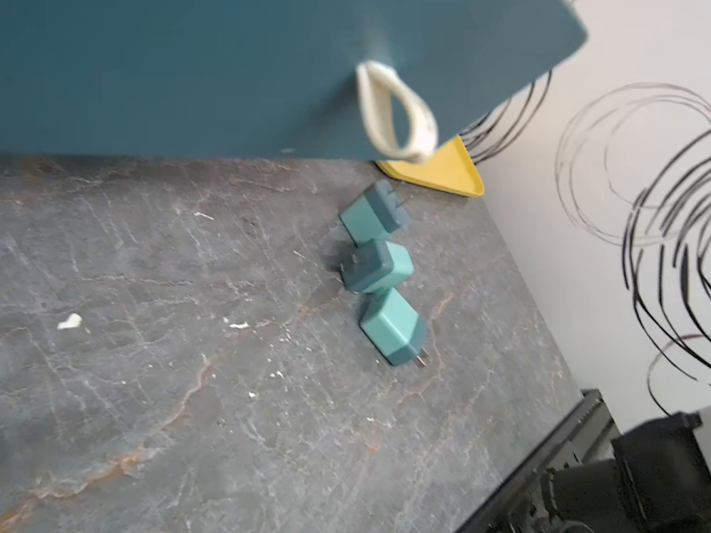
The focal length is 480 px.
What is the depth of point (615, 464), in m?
0.402
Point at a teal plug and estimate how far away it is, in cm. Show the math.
Location: (391, 323)
Endpoints: (376, 345), (418, 313)
Size in pixels = √((418 − 376)² + (345 − 313)²) = 53 px
True size ≈ 4.3 cm
Depth = focal length × true size ÷ size in pixels = 480 × 4.3 ÷ 53 = 38.9 cm
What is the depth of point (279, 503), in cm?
26.1
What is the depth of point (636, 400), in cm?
66.7
